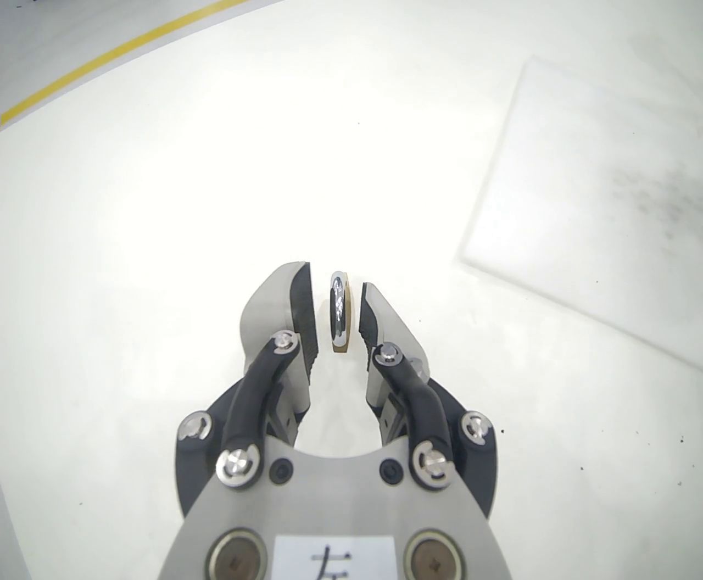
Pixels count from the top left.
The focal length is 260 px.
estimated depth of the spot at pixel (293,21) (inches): 9.1
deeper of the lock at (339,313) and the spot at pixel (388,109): spot at pixel (388,109)
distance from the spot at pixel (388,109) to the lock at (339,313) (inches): 7.1
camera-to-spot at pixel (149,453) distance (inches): 6.5
